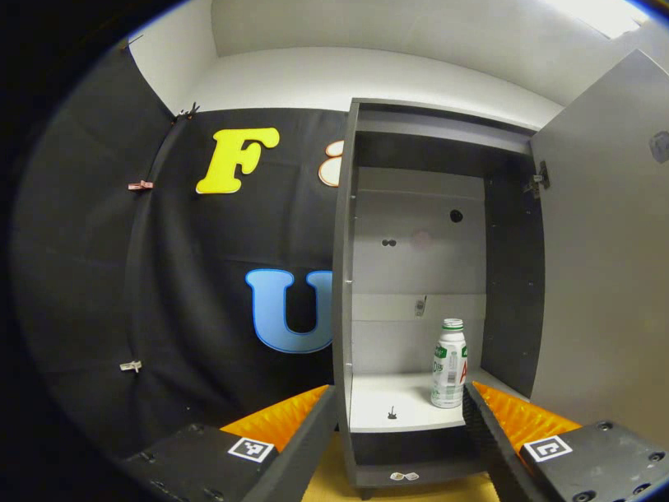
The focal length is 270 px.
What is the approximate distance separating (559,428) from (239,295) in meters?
0.864

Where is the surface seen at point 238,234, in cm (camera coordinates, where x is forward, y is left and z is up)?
(84.9, 32.8, 6.2)

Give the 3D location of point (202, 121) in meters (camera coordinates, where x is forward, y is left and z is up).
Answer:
(0.937, 0.635, 0.642)

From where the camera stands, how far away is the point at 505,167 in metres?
0.494

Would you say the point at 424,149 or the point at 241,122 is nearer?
the point at 424,149

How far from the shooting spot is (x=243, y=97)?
40.56 inches

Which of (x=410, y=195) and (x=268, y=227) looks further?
(x=268, y=227)

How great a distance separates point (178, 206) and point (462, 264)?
985 millimetres

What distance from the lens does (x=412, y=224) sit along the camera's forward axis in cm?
64.8

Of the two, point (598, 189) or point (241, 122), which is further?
point (241, 122)

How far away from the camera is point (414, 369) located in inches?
23.37

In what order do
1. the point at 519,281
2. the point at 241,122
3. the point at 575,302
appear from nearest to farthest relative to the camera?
the point at 575,302 < the point at 519,281 < the point at 241,122

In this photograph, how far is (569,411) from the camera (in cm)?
20.1

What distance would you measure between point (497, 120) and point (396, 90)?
93.2 centimetres

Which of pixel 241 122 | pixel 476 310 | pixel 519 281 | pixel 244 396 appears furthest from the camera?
pixel 241 122

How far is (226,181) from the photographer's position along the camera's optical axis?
2.914 ft

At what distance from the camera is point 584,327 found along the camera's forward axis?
226mm

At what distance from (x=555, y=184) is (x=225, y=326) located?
0.969 metres

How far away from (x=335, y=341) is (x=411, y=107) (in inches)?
18.27

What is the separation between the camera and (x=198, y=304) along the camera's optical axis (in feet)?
2.641

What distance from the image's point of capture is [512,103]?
1.054m

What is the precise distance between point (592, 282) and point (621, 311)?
7.2 cm

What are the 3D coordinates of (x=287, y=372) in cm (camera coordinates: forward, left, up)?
(77.4, 17.5, -44.1)
